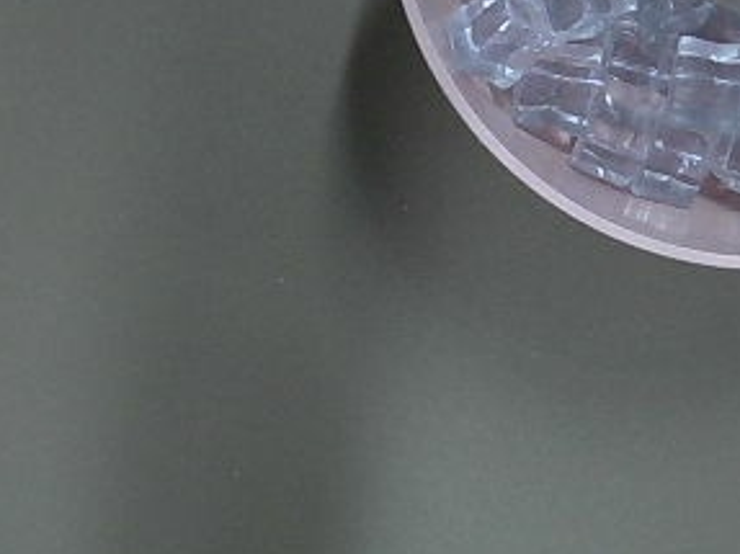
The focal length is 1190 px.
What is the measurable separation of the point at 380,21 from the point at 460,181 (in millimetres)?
60

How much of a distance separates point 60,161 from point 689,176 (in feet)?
0.686

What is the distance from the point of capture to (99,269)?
412 millimetres

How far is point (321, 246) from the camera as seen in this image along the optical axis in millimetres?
405

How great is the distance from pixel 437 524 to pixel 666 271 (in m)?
0.115

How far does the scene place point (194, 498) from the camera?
41.4 cm

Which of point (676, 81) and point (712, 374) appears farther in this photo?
point (712, 374)

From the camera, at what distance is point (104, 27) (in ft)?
1.338

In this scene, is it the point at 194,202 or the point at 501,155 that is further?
the point at 194,202

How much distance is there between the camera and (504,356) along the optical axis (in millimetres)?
402

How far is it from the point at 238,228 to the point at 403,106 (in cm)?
6.9

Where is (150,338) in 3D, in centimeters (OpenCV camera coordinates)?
(-7.4, 2.1, 41.2)

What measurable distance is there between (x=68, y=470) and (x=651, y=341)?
0.202 meters

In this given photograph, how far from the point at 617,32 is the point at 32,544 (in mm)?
259

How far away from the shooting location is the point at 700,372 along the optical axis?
15.59 inches

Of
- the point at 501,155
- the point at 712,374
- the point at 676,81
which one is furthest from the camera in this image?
the point at 712,374

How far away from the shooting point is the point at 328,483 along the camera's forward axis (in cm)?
40.9

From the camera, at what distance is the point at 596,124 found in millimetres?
347

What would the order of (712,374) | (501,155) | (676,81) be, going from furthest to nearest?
1. (712,374)
2. (676,81)
3. (501,155)

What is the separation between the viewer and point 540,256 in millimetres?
399

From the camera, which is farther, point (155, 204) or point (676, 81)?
point (155, 204)

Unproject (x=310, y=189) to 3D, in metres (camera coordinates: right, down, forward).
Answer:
(-0.020, -0.030, 0.405)

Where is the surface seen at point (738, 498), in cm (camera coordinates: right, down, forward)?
(12.5, 7.5, 39.7)
